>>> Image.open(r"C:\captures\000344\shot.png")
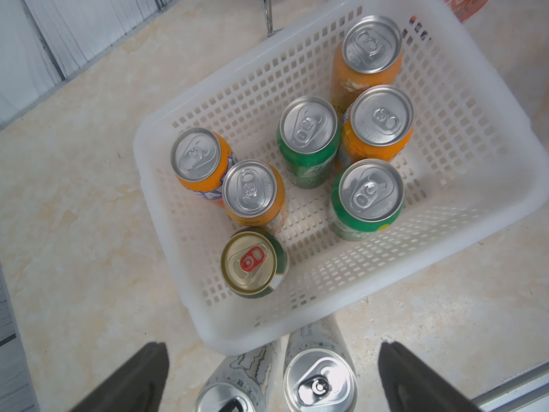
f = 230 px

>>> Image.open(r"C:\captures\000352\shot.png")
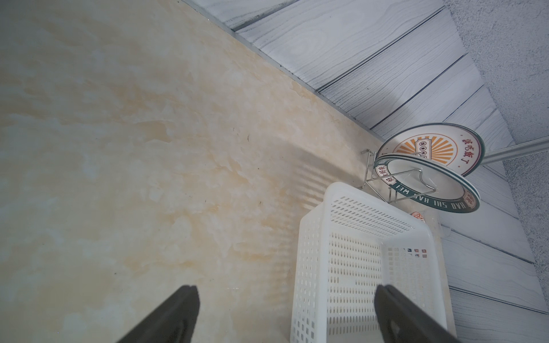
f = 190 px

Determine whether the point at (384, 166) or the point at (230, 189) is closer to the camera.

It's the point at (230, 189).

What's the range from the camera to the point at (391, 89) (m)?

Around 0.474 m.

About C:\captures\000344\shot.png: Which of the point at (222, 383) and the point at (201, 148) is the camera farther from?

The point at (201, 148) lies farther out.

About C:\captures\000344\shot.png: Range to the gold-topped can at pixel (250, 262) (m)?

Looks like 0.209 m.

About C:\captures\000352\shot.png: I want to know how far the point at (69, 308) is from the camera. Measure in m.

Around 0.179 m.

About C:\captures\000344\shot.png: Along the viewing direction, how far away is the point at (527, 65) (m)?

0.321 m, roughly.

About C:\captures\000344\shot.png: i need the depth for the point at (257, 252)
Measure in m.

Roughly 0.210 m.

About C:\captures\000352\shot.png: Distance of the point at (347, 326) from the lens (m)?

The point at (347, 326) sits about 0.362 m away.

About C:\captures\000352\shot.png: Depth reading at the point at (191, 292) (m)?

Its depth is about 0.086 m.

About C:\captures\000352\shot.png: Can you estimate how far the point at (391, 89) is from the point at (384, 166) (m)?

It comes to 0.185 m.

